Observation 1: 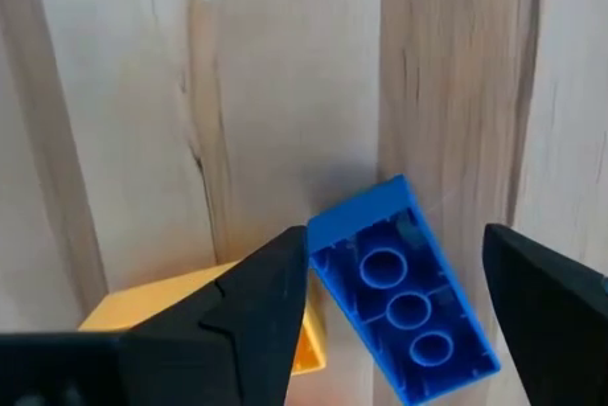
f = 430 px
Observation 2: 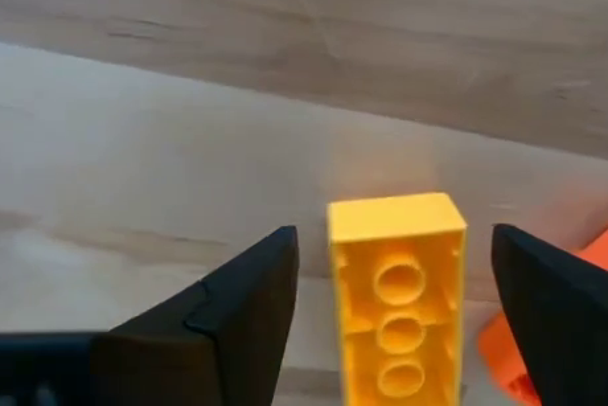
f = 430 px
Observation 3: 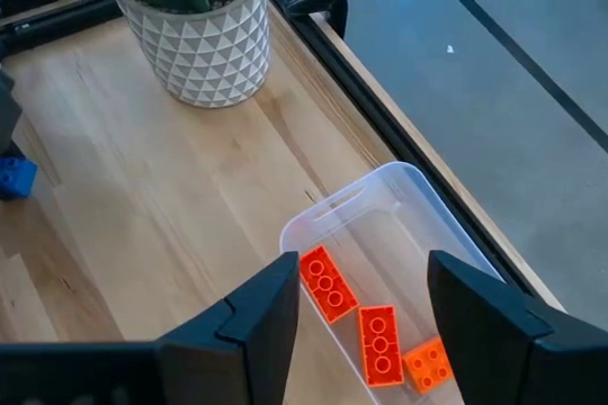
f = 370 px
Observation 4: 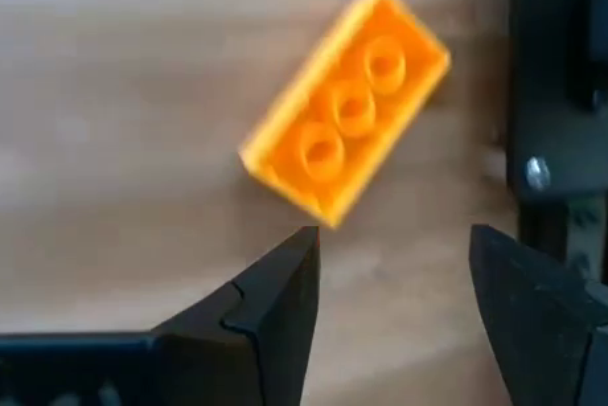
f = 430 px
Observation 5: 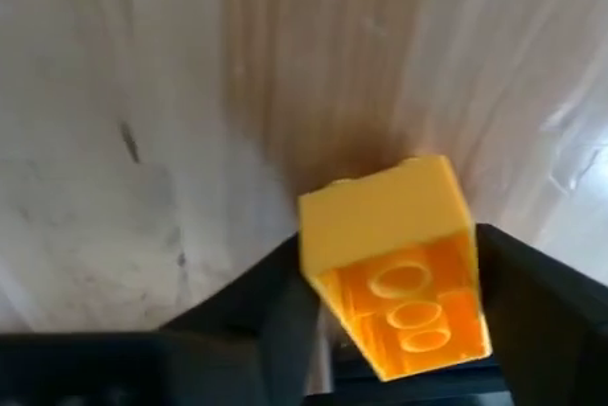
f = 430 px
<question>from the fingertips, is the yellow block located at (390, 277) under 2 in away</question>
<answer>yes</answer>
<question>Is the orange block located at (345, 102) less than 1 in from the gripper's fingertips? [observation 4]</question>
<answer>no</answer>
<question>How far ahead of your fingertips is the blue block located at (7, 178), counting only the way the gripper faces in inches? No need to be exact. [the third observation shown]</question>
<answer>around 8 in</answer>
